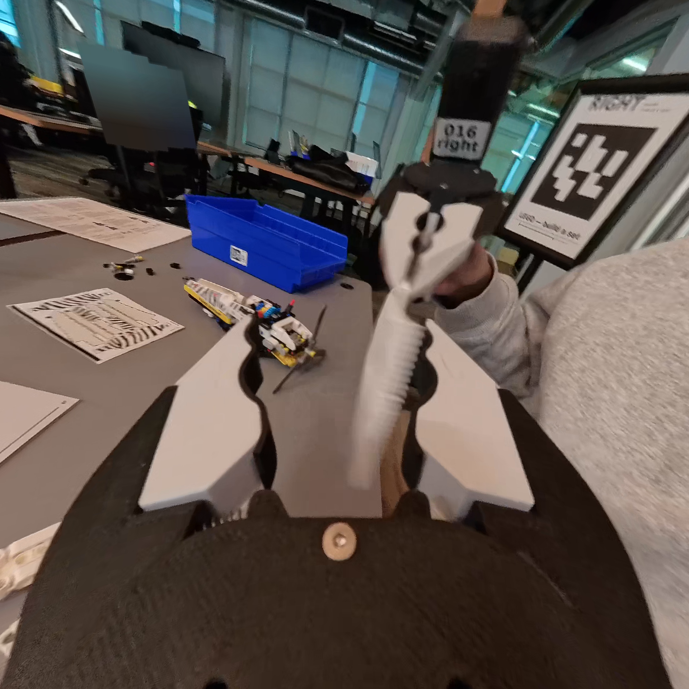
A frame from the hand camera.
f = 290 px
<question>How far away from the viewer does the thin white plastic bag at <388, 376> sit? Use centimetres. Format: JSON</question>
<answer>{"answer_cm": 15.7}</answer>
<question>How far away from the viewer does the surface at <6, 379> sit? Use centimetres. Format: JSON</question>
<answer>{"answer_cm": 25.3}</answer>
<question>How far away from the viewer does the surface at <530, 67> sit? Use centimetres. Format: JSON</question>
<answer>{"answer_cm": 322.3}</answer>
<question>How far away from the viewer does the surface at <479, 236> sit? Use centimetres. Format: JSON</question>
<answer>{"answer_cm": 18.9}</answer>
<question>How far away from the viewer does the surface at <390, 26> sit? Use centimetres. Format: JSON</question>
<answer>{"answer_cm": 407.0}</answer>
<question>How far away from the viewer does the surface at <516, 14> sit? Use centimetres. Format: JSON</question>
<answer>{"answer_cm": 287.1}</answer>
